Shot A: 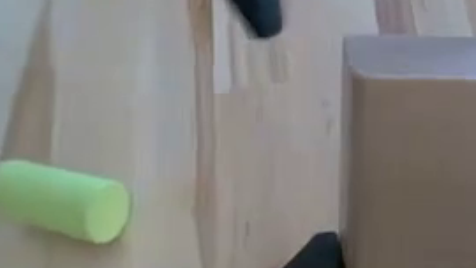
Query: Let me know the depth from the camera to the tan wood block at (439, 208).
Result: about 8.3 centimetres
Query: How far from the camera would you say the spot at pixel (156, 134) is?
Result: about 30.7 centimetres
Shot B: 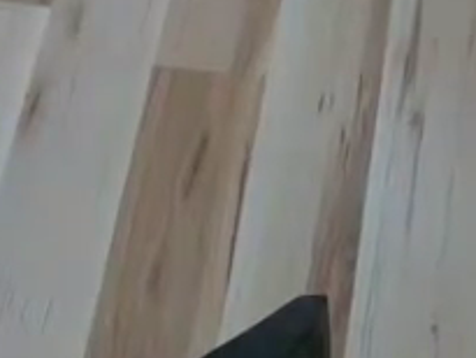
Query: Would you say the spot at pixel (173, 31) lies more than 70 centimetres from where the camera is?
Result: no
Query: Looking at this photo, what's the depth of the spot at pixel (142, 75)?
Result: about 31.1 centimetres
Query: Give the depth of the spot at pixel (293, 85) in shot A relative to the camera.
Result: about 28.6 centimetres
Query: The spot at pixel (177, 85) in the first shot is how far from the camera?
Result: about 31.5 centimetres
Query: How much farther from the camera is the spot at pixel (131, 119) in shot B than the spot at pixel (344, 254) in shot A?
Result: 21.4 centimetres
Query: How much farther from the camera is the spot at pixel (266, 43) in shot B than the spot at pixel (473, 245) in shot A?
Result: 22.4 centimetres
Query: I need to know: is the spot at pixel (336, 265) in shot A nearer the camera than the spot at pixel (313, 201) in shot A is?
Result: yes
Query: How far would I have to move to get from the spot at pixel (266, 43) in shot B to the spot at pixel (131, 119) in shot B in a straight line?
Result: about 5.9 centimetres
